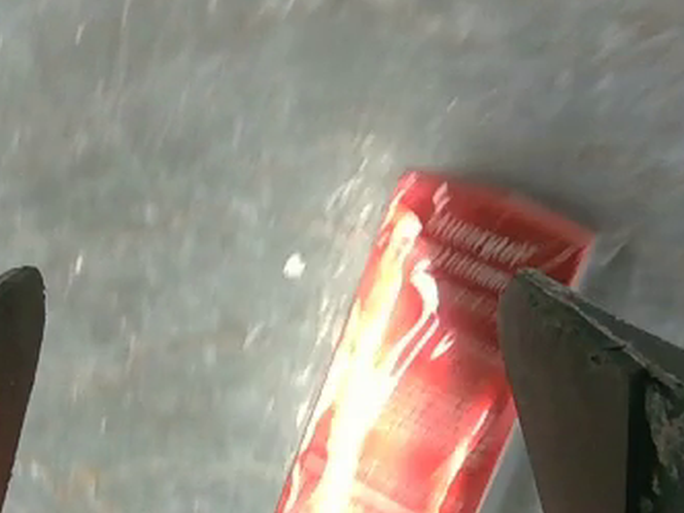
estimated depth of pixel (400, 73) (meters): 0.276
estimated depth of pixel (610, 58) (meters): 0.252
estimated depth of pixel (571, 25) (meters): 0.255
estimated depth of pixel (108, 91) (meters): 0.321
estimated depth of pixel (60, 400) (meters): 0.339
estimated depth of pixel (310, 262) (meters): 0.293
